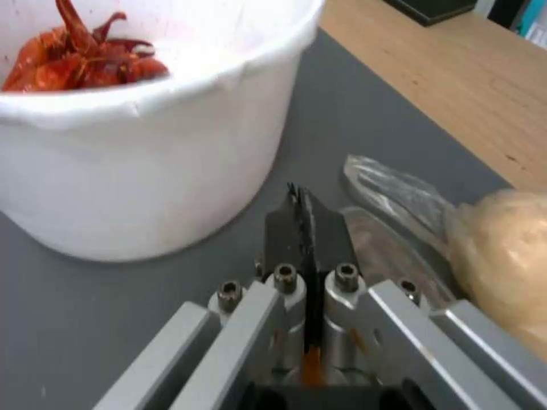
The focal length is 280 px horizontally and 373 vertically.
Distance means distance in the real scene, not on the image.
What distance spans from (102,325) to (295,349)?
0.102 metres

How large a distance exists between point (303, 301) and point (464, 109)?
0.870 ft

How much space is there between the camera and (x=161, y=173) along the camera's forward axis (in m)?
0.116

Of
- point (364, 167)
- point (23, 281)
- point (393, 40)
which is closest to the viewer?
point (23, 281)

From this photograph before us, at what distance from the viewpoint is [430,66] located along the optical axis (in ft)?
1.011

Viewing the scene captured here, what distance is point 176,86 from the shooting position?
0.085 m

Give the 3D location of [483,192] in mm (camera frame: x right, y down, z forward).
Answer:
(155, -6, 204)

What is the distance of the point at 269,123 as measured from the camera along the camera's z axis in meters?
0.145

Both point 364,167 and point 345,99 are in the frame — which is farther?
point 345,99

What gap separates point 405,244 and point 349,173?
0.054 m

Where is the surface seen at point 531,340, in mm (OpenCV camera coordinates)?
(112, 45, 121)

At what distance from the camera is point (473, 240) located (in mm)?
139

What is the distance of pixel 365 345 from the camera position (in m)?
0.081

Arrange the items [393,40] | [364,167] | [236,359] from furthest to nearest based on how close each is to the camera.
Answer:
[393,40] → [364,167] → [236,359]

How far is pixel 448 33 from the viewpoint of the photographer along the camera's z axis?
358mm

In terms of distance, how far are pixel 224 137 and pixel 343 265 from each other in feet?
0.210

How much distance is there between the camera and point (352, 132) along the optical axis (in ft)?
0.755

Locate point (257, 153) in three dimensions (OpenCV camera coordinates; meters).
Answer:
(-0.009, -0.021, 0.153)

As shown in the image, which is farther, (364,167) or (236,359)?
(364,167)

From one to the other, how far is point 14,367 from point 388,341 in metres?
0.159

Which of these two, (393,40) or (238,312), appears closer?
(238,312)

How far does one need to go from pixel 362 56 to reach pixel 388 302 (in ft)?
0.920

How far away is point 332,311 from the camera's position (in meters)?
0.089
